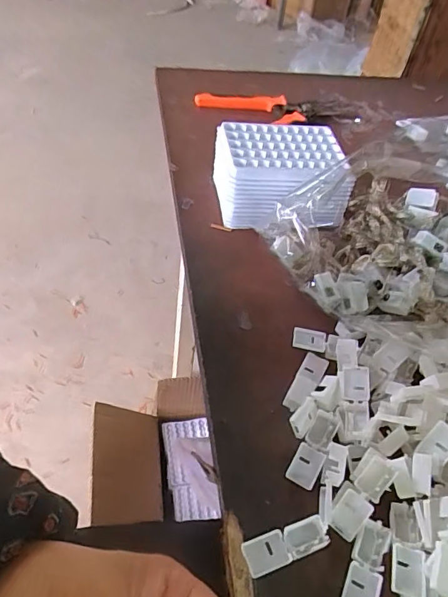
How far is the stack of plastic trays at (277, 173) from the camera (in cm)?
49.2
